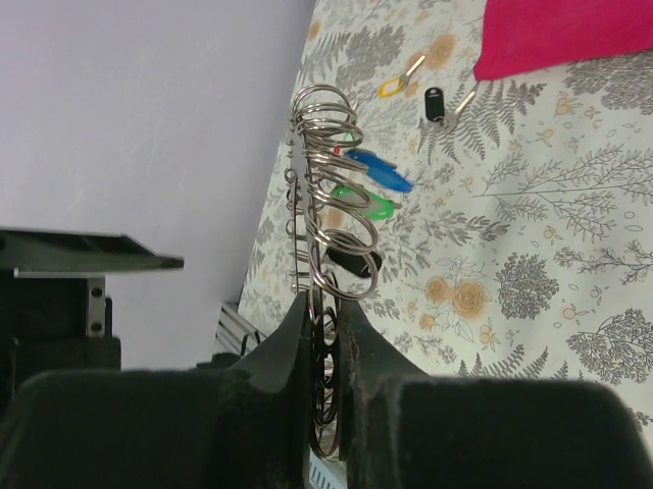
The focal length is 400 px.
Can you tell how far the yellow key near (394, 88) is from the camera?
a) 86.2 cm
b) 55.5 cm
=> b)
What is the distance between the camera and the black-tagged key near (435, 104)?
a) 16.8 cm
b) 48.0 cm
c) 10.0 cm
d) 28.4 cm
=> b)
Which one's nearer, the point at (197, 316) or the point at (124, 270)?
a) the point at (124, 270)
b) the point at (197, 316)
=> a)
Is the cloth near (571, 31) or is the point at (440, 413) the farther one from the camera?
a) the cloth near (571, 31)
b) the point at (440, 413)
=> a)
